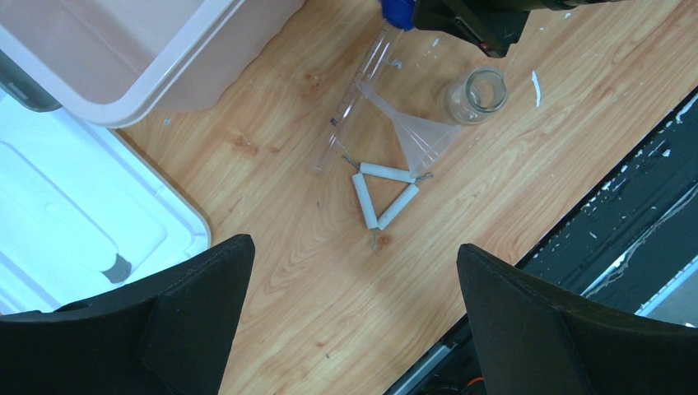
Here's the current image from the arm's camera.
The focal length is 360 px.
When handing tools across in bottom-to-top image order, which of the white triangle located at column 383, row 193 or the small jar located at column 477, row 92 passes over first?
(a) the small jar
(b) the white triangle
b
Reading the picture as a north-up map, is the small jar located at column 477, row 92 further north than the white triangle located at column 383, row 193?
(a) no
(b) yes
b
